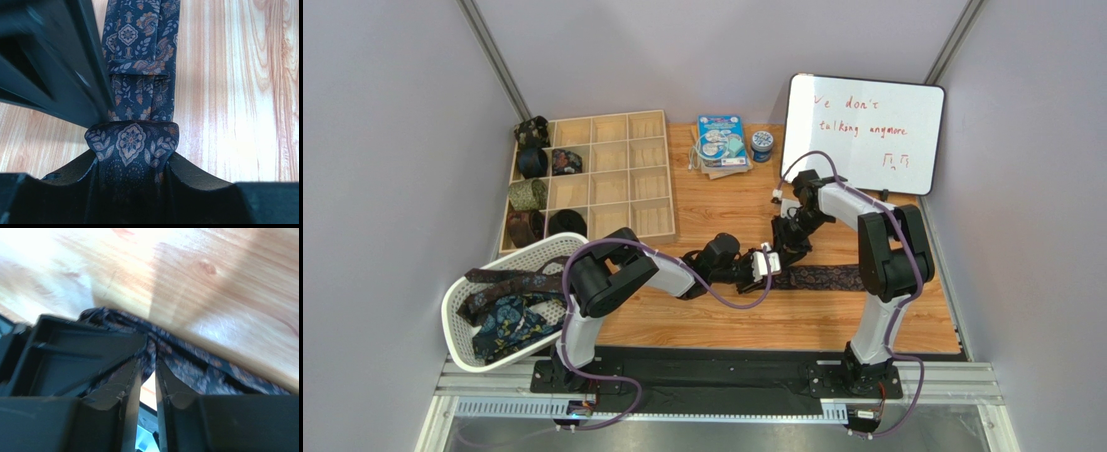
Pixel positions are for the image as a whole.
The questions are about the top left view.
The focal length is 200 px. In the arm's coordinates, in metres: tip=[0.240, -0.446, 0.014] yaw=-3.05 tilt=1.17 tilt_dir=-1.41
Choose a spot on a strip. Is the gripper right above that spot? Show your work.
Strip: pixel (139, 42)
Spot straight below the gripper: (132, 139)
Gap right in the picture ≈ 0.007 m
Gap up in the picture ≈ 0.070 m
Picture right, in the arm's axes = (cos(yaw), sin(yaw)) = (cos(-3.05), sin(-3.05)) = (-0.996, -0.091)
Picture up, in the arm's axes = (-sin(yaw), cos(yaw)) = (0.091, -0.996)
Move = gap right × picture right + gap up × picture up = 0.007 × (-0.996, -0.091) + 0.070 × (0.091, -0.996) = (-0.001, -0.070) m
Goal = tip + move = (0.240, -0.446) + (-0.001, -0.070) = (0.239, -0.516) m
Length of the move = √((-0.001)² + (-0.070)²) = 0.070 m
Lined up (within 0.02 m)? 0.070 ≥ 0.02, so no
